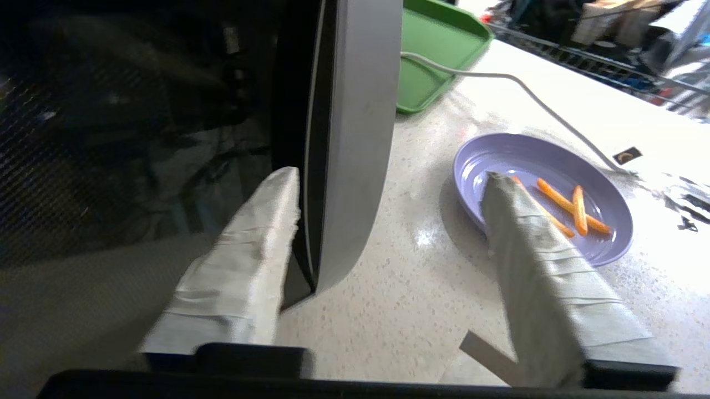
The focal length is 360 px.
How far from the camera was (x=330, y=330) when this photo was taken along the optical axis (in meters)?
0.28

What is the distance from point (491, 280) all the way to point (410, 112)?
0.807 ft

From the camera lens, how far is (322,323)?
0.28 m

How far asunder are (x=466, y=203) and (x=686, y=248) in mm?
266

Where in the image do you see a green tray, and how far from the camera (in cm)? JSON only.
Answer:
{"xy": [432, 50], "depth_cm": 62.8}

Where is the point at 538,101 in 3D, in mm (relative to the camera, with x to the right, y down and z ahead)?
(258, -140, 504)

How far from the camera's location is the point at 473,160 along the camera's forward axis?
427mm

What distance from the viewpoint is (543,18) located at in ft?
3.15

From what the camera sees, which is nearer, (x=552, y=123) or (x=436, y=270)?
(x=436, y=270)

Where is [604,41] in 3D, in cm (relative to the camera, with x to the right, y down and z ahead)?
(65.5, -42.1, 93.4)

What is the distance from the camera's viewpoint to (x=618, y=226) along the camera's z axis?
383 millimetres

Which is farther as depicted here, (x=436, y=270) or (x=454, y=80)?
(x=454, y=80)

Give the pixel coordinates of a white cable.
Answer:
[532, 95]

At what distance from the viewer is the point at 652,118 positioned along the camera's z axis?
0.58 metres

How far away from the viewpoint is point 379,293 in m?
0.30

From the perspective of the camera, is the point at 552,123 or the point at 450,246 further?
the point at 552,123

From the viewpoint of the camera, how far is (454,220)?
1.234 ft

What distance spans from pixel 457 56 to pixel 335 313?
52.3cm

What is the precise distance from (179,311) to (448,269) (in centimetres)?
28.9
